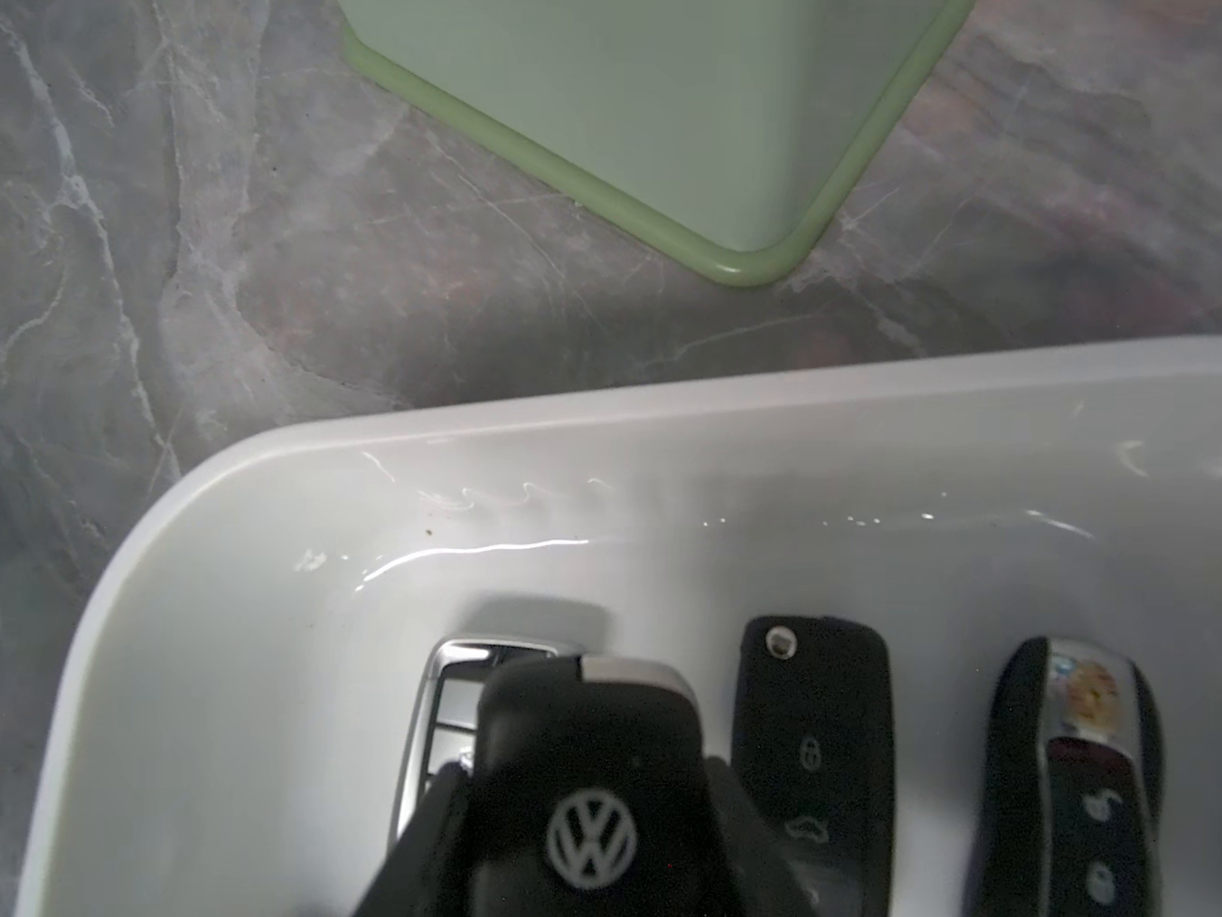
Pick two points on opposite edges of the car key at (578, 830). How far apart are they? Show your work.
Real size ≈ 3.0 cm
Endpoints: (468, 830), (713, 830)
Size in pixels = 713 − 468 = 245 px
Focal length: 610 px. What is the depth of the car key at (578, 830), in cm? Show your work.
Distance = focal length × real size ÷ size in pixels = 610 × 3.0 ÷ 245 = 7.5 cm
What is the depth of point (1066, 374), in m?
0.096
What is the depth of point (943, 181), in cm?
17.3
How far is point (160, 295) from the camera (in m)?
0.222
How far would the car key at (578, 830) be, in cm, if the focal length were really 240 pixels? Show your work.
Distance = focal length × real size ÷ size in pixels = 240 × 3.0 ÷ 245 = 2.9 cm
